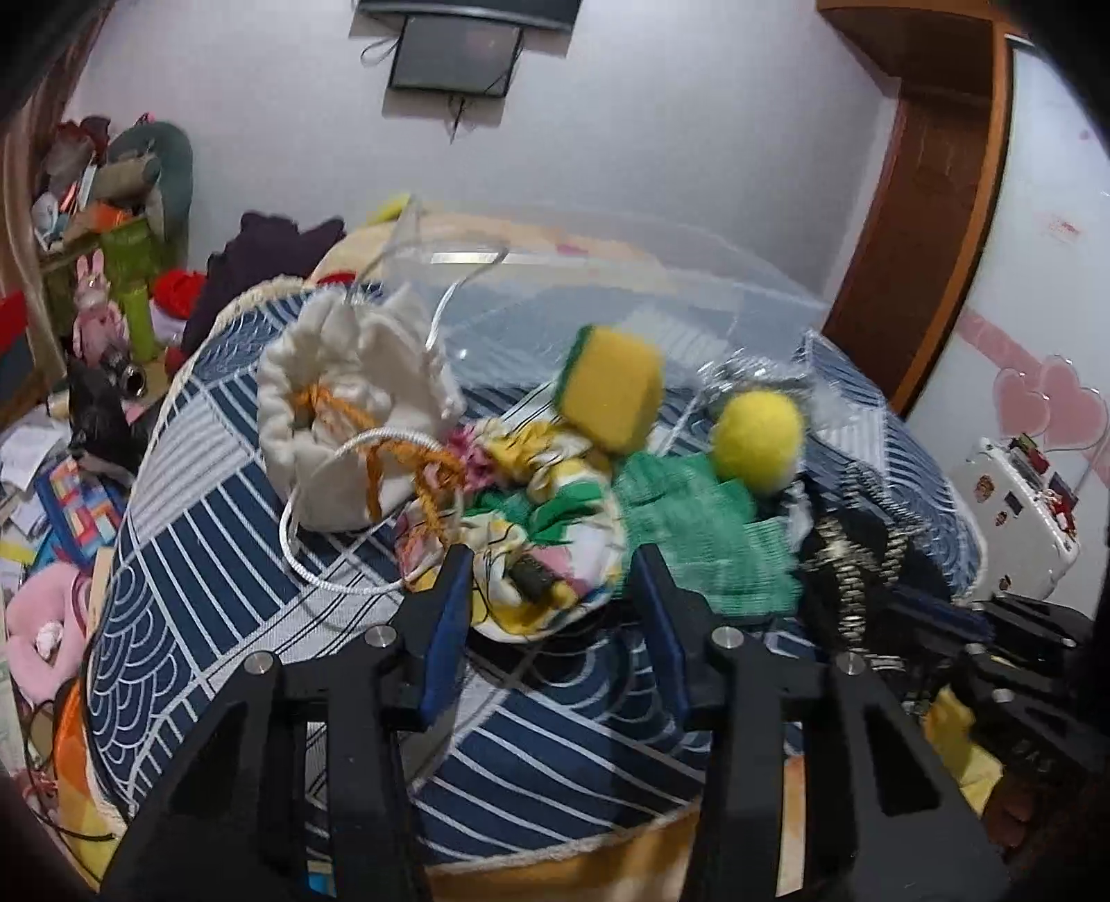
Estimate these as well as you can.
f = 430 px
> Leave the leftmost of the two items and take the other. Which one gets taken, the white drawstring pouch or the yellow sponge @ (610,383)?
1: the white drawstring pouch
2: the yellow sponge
2
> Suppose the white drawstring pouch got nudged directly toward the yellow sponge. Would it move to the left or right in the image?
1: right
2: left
1
